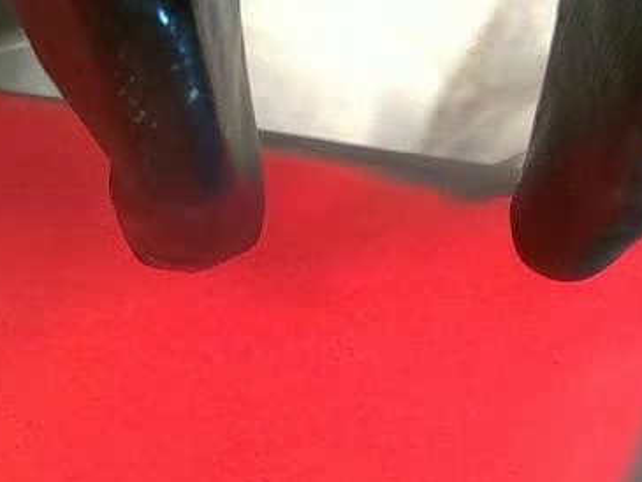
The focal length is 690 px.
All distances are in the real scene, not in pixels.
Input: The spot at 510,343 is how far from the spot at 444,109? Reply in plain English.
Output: Roughly 48.4 cm in a straight line.
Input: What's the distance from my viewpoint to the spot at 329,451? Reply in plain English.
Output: Maybe 24.7 cm.
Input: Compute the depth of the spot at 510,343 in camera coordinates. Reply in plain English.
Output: I'd estimate 28.0 cm.
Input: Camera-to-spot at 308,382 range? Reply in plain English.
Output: The camera is 24.7 cm from the spot at 308,382.
